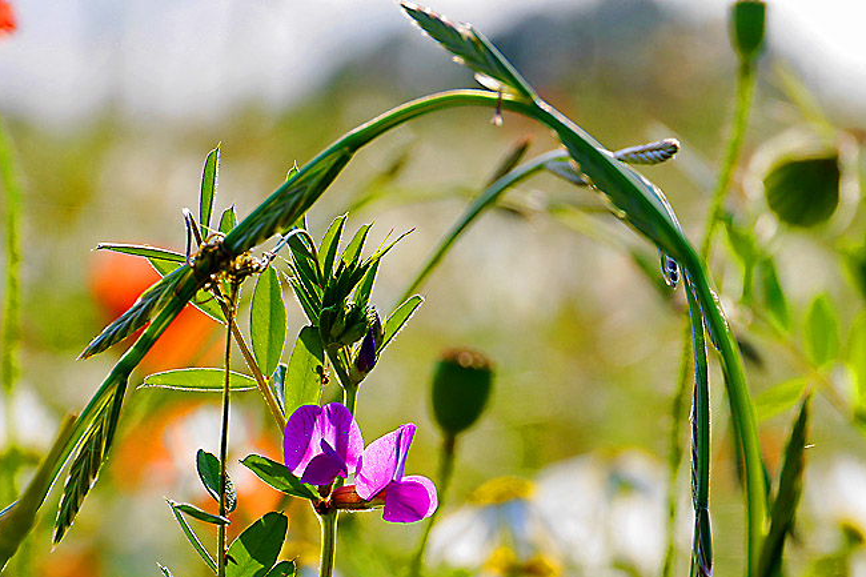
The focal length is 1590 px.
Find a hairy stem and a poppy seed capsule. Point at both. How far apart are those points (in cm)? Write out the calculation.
Hairy stem: pixel (221, 529), depth: about 20.4 cm
Poppy seed capsule: pixel (460, 389), depth: about 31.7 cm
Gap across the image: about 3.5 cm
Depth gap = 31.7 - 20.4 = 11.3 cm
Total distance = sqrt(gap across the image^2 + depth gap^2) = sqrt(3.5^2 + 11.3^2) = 11.8 cm
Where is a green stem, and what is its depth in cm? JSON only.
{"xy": [8, 347], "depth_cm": 31.4}
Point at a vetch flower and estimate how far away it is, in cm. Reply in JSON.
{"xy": [348, 456], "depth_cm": 20.6}
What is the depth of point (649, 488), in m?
0.450
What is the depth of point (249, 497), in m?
0.377
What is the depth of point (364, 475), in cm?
20.6
